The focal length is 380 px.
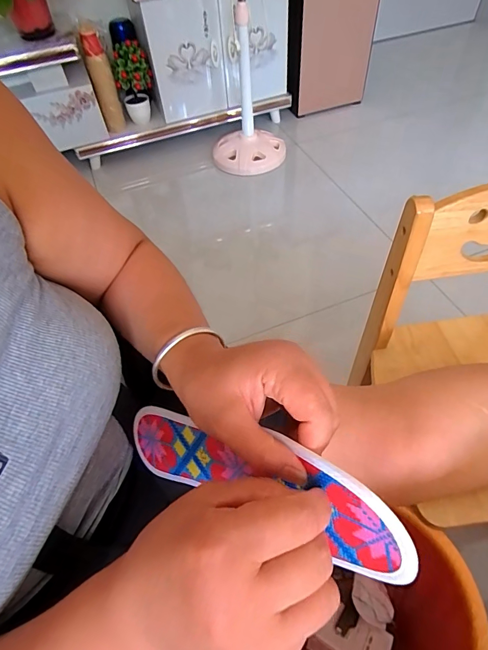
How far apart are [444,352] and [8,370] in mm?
585

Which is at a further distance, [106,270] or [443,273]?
[443,273]

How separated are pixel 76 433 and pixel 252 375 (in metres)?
0.136

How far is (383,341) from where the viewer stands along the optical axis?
1.912ft

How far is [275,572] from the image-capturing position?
16.5cm

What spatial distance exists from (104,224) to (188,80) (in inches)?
50.93

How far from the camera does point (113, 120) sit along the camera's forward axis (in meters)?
1.380

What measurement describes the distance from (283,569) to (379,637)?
0.512 meters

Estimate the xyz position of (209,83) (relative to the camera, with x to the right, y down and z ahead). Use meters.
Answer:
(-0.127, -0.880, 1.382)

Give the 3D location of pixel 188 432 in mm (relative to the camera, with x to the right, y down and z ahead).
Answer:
(-45, 88, 309)

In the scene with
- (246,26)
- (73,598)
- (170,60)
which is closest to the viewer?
(73,598)

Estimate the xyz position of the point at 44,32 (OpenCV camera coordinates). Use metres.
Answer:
(-0.612, -0.899, 1.165)

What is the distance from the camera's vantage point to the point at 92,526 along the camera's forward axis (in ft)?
1.042

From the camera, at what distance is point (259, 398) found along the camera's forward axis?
23.0cm

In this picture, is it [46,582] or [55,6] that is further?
[55,6]

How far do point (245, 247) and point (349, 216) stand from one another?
2.516ft

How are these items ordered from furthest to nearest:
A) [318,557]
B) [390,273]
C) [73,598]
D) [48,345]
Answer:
[390,273] > [48,345] > [73,598] > [318,557]

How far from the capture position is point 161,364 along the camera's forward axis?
298 millimetres

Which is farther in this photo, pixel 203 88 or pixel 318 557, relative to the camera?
pixel 203 88

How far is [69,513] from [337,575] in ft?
1.510

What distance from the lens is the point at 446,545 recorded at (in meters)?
0.458

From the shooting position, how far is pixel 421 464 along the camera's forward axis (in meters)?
0.389

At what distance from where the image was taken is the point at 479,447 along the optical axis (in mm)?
405
